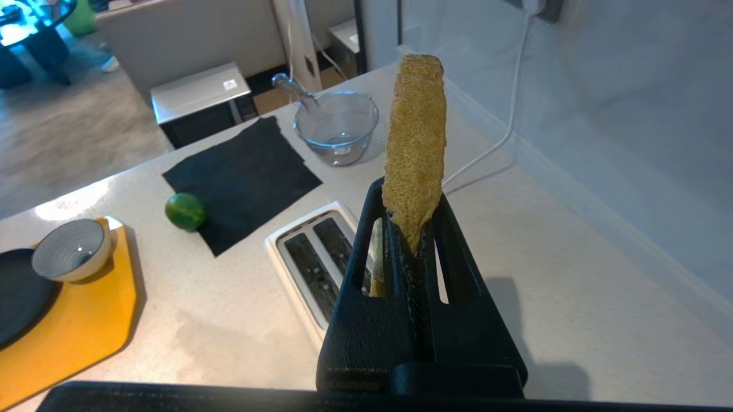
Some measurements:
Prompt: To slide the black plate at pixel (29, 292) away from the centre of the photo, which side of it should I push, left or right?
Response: right

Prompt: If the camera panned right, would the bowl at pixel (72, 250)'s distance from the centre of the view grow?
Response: yes

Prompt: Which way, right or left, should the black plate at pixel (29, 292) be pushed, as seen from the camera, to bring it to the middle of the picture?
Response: right

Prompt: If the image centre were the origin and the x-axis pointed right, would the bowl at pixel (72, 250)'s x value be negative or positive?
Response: negative

